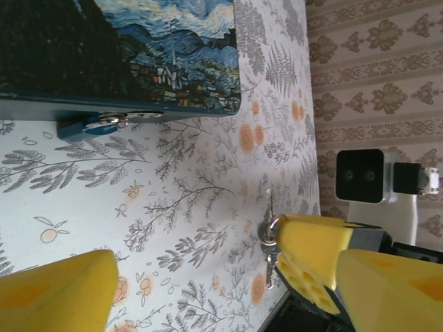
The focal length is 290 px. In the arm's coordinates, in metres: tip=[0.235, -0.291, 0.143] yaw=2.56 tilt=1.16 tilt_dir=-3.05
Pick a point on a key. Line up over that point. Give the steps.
Key: pixel (268, 233)
Going straight down, the gripper lands at: (35, 237)
Error right in the picture ≈ 0.064 m
Error up in the picture ≈ 0.001 m
Picture right, in the arm's axes = (cos(yaw), sin(yaw)) = (cos(2.56), sin(2.56)) = (-0.836, 0.549)
Picture up, in the arm's axes = (-sin(yaw), cos(yaw)) = (-0.549, -0.836)
Move = error right × picture right + error up × picture up = 0.064 × (-0.836, 0.549) + 0.001 × (-0.549, -0.836) = (-0.054, 0.034) m
Goal = tip + move = (0.235, -0.291) + (-0.054, 0.034) = (0.181, -0.257) m
Distance to move = √((-0.054)² + 0.034²) = 0.064 m
Lined up to begin with (within 0.02 m)? 0.064 ≥ 0.02, so no
